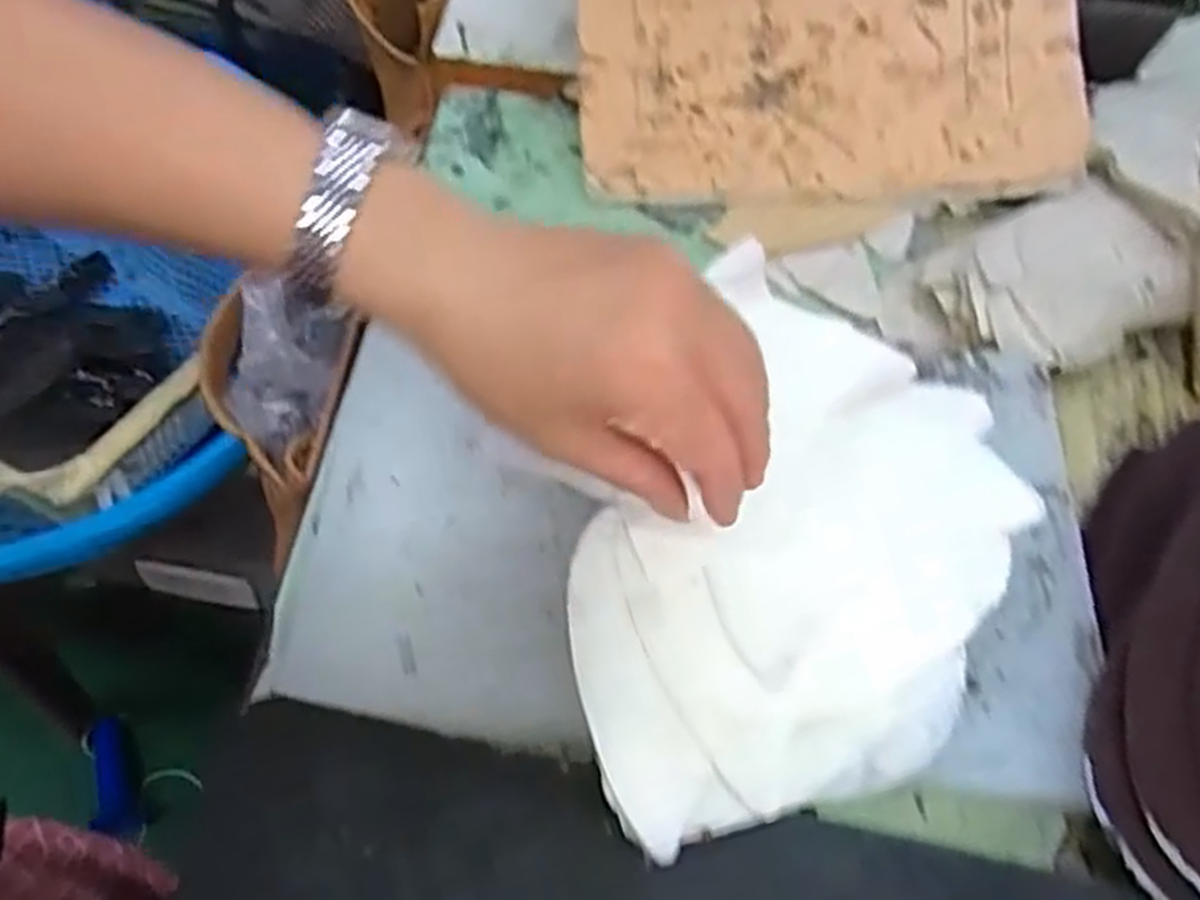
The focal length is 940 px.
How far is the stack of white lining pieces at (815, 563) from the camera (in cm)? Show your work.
Edges: (981, 393), (627, 839)
True size ≈ 20.4 cm
Size in the image = √((981 − 627)² + (839 − 393)²) = 569 px
Distance = focal length × true size / size in the image = 940 × 20.4 / 569 = 33.7 cm
